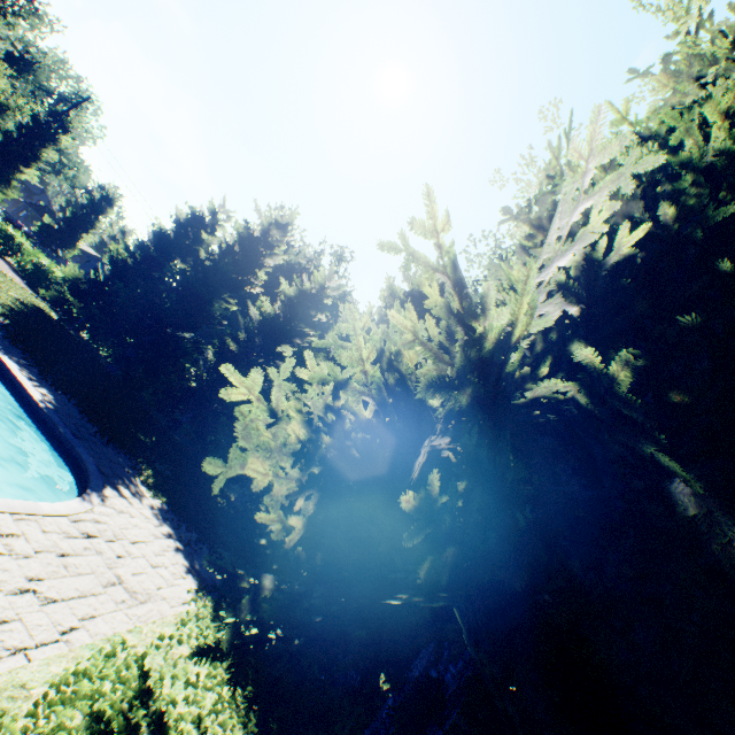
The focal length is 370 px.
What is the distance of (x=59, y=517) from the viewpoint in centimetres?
621

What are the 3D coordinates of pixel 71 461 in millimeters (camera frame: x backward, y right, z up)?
(-8781, -7066, -2236)

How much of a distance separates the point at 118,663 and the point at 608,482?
7322mm

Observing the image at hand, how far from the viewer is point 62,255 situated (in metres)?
60.0

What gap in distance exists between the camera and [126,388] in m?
19.2

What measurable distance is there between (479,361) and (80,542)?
698cm

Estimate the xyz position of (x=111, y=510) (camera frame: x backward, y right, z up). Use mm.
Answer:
(-7738, -5381, -3011)

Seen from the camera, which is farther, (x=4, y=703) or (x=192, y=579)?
(x=192, y=579)

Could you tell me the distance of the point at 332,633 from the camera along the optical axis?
4367 mm

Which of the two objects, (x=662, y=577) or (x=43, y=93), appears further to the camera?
(x=43, y=93)

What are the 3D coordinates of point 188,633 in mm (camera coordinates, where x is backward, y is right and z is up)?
(-6152, -2990, -4451)

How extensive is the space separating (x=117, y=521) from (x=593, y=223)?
987 centimetres

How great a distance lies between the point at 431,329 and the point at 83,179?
103148 millimetres

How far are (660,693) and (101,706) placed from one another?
5.31 meters

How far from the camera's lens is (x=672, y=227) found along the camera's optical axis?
215 inches

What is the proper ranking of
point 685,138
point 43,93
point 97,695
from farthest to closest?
point 43,93, point 685,138, point 97,695

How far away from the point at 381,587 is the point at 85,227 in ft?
255

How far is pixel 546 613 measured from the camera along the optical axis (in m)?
4.29

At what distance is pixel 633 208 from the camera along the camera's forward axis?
5930mm

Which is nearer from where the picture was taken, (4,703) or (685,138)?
(4,703)

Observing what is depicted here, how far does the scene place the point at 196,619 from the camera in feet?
22.1

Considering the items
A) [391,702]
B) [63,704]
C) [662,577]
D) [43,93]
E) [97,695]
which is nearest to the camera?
[662,577]

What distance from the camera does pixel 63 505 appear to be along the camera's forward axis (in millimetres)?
6500
